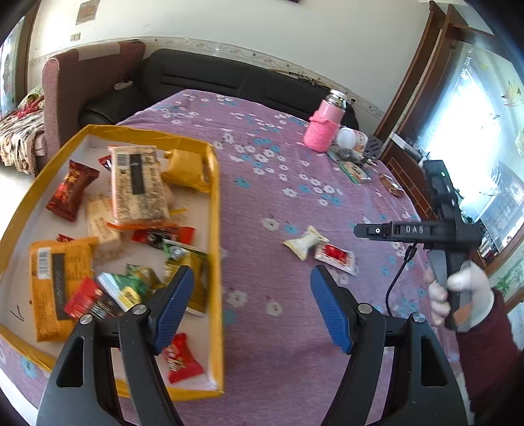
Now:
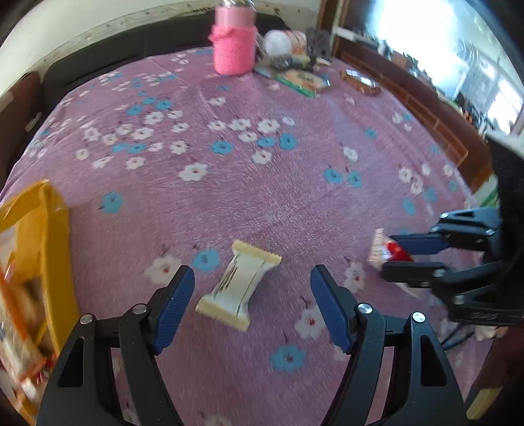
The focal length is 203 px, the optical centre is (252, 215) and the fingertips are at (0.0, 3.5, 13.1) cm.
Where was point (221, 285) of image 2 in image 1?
[299, 239]
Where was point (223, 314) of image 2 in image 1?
[298, 249]
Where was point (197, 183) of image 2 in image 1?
[291, 198]
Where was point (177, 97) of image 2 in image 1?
[283, 148]
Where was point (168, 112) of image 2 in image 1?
[277, 154]
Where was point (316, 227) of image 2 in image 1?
[340, 241]
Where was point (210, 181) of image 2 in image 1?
[297, 200]
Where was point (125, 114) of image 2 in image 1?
[253, 140]
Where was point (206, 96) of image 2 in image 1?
[299, 157]
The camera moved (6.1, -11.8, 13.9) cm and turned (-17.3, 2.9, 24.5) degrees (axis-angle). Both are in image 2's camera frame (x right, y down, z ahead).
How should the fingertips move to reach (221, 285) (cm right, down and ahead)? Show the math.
Same point in image 1: (299, 239)
Lens distortion: small
With the camera's turn undone = (299, 239) rotated by (17.3, -2.9, -24.5) degrees = (282, 159)
Disparity in y = 159 - 285 = -126 px
Pixels from centre = 159 - 215 = -56 px
Depth = (focal length * move down - pixels from centre * move ahead) / disparity = (203 * (-11.8) - (-56) * 13.9) / (-126) = (-2395.4 - (-778.4)) / (-126) = -1617 / (-126) = 12.8 cm
Right of the camera ≈ -2.1 cm
Down from the camera ≈ 4.7 cm
Offset = (right, down, depth) - fingertips = (-2.1, 4.7, 12.8) - (0.0, 3.5, 13.1) = (-2.1, 1.2, -0.3) cm
Would closing now pinch that exact spot? maybe
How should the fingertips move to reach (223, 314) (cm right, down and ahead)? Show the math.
Same point in image 1: (298, 249)
Lens distortion: small
With the camera's turn undone = (298, 249) rotated by (17.3, -2.9, -24.5) degrees = (285, 169)
Disparity in y = 169 - 314 = -145 px
Pixels from centre = 169 - 215 = -46 px
Depth = (focal length * move down - pixels from centre * move ahead) / disparity = (203 * (-11.8) - (-46) * 13.9) / (-145) = (-2395.4 - (-639.4)) / (-145) = -1756 / (-145) = 12.1 cm
Right of the camera ≈ -1.9 cm
Down from the camera ≈ 6.5 cm
Offset = (right, down, depth) - fingertips = (-1.9, 6.5, 12.1) - (0.0, 3.5, 13.1) = (-1.9, 3.0, -1.0) cm
Would closing now pinch that exact spot? no
